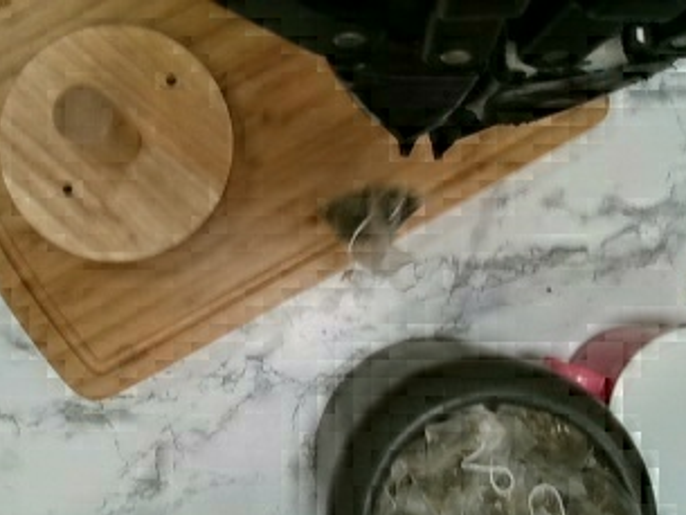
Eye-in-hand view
Say the depth of the wooden cutting board @ [115, 320]. Reply in plain English.
Answer:
The wooden cutting board @ [115, 320] is at a depth of 44.6 cm.
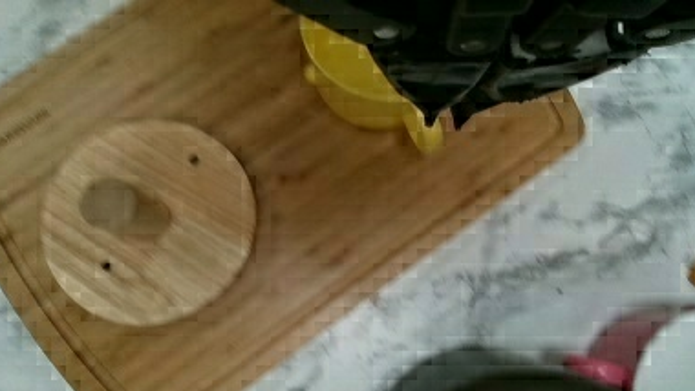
Say the depth of the round wooden lid. Reply in plain English.
Answer:
The round wooden lid is at a depth of 34.3 cm.
